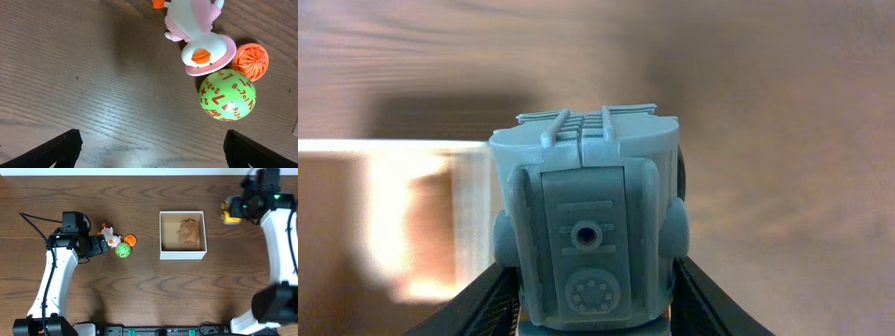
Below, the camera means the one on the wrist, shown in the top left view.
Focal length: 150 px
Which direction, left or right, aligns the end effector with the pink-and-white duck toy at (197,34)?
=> right
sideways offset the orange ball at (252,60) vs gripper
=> right: 13.5 centimetres
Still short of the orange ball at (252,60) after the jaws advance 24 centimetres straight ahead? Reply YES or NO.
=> NO
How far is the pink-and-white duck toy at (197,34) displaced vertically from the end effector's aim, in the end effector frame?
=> up: 4.7 centimetres
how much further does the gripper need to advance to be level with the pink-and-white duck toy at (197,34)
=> 10.6 centimetres
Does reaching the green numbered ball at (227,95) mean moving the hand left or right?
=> right
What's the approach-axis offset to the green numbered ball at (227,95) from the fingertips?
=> 7.2 centimetres
